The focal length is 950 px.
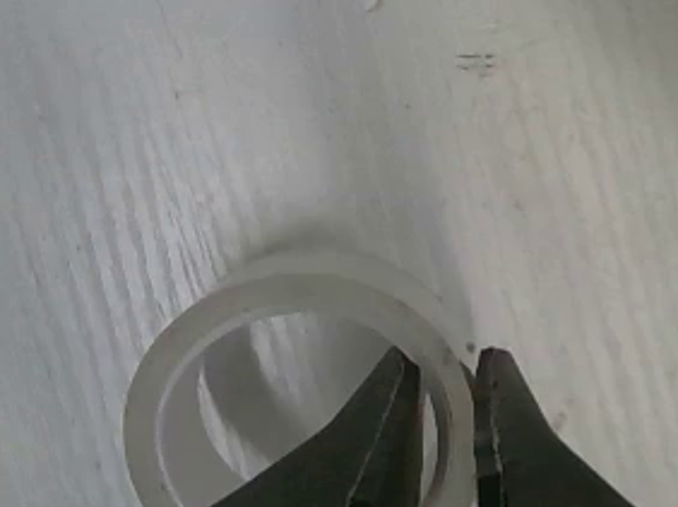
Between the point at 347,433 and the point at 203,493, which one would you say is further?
the point at 203,493

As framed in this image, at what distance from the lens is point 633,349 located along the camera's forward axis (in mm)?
164

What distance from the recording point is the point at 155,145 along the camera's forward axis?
0.534ft

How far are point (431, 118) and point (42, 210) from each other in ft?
0.220

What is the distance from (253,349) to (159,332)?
0.053 feet

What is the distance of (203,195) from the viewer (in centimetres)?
16.4

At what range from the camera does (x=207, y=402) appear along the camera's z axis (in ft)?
0.555

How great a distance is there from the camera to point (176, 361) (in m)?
0.151

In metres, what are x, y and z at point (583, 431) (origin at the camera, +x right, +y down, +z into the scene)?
(0.044, 0.032, 0.167)

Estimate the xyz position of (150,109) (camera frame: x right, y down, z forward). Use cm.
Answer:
(-3.0, -2.4, 16.2)

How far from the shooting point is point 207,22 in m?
0.160

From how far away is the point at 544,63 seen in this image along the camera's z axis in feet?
0.516

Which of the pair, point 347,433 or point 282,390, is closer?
point 347,433

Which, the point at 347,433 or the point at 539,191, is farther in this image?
the point at 539,191

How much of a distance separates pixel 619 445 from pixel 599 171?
5.0 centimetres

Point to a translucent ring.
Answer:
(287,287)

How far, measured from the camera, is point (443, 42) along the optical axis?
158 mm

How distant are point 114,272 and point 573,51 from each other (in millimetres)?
87
